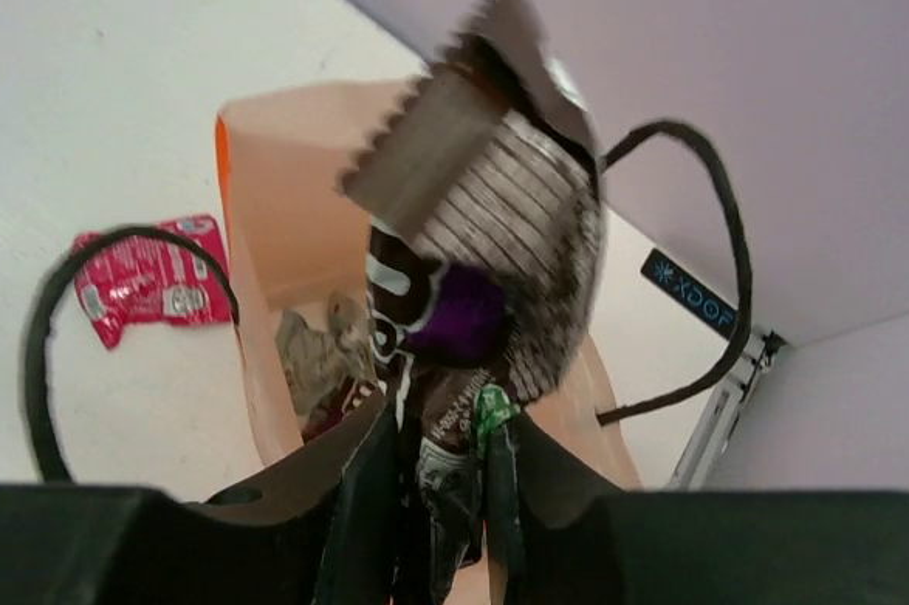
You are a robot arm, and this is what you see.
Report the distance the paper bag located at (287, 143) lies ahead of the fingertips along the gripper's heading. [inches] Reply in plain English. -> 4.4in in the pointing direction.
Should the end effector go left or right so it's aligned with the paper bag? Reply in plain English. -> Should be left.
